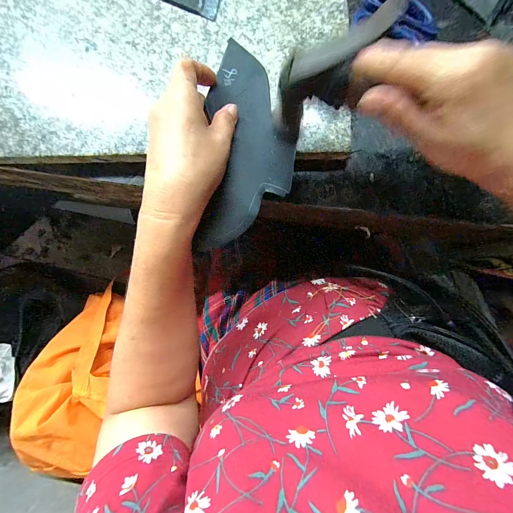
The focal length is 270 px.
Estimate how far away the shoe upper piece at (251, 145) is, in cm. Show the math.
Opposite edges: (233, 38), (216, 248)
Physical span ≈ 19.3 cm
Span in pixels = √((233 - 216)² + (248 - 38)²) = 211 px
Distance = focal length · physical span / span in pixels = 270 · 19.3 / 211 = 24.7 cm
